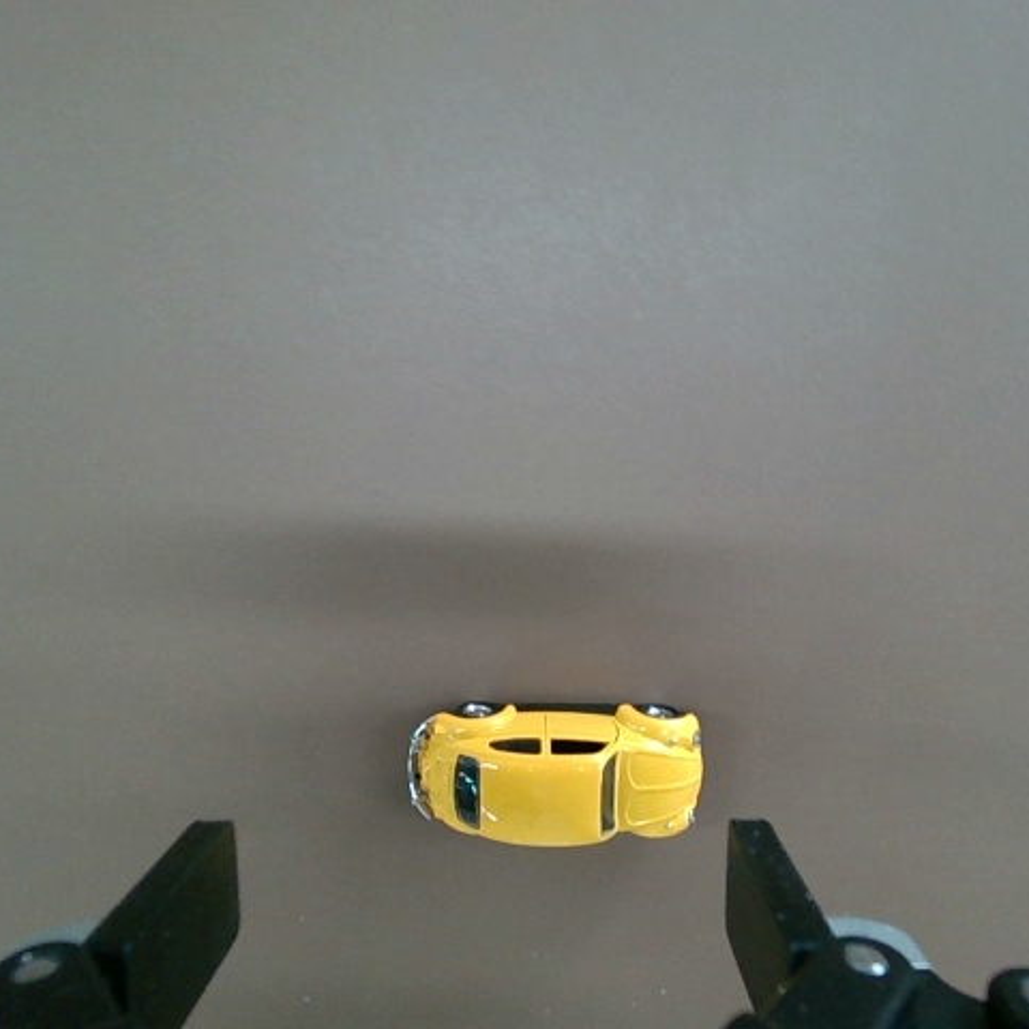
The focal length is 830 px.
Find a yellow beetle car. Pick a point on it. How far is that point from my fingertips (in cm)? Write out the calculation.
Where the fingertips would meet: at (484, 838), depth ≈ 16.4 cm
Yellow beetle car: at (509, 772), depth ≈ 28.9 cm
Ahead = object depth - fingertip depth = 28.9 - 16.4 = 12.5 cm
Right of the fingertips ≈ 0.1 cm
Down from the fingertips ≈ 2.4 cm
Distance = √(ahead² + right² + down²) = √(12.5² + 0.1² + 2.4²) = 12.7 cm
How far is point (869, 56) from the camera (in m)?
0.28
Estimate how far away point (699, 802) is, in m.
0.33
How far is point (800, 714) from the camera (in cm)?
32.0
